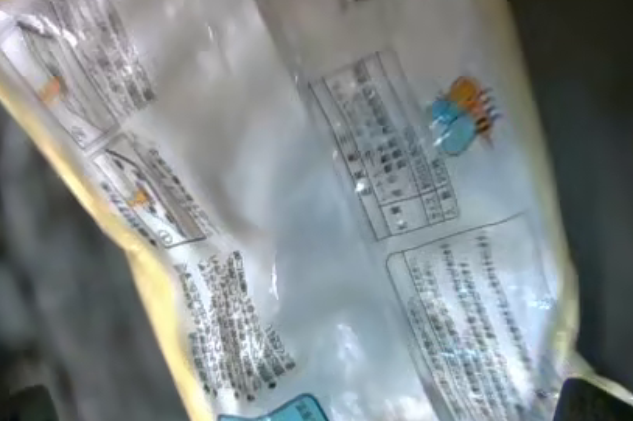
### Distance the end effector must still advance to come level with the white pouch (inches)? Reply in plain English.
About 1.4 in along the axis.

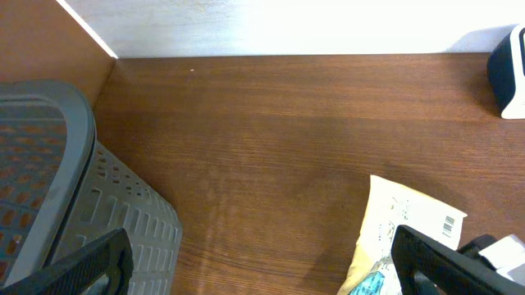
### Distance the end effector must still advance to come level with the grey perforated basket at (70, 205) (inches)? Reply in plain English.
About 2.7 in along the axis.

